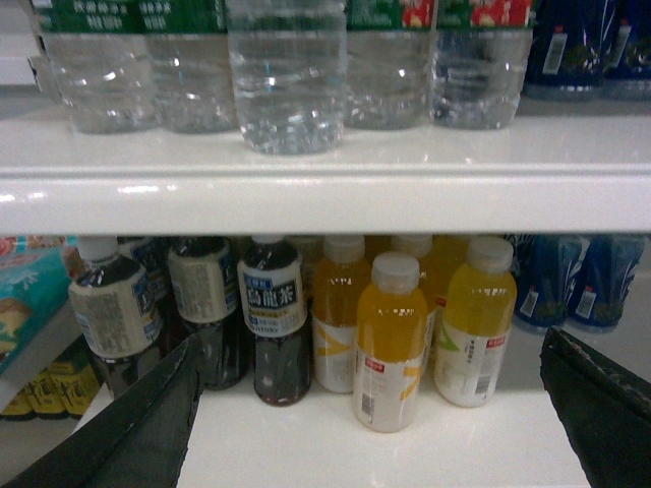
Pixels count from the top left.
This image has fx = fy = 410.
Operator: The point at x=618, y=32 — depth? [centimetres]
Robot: 40.2 cm
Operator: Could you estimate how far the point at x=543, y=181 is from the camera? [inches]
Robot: 8.2 in
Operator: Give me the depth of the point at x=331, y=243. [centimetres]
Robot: 38.0 cm
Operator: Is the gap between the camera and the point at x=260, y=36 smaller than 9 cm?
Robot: No
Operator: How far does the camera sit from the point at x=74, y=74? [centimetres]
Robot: 25.8 cm
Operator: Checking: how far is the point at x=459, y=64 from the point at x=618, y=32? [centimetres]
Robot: 26.0 cm
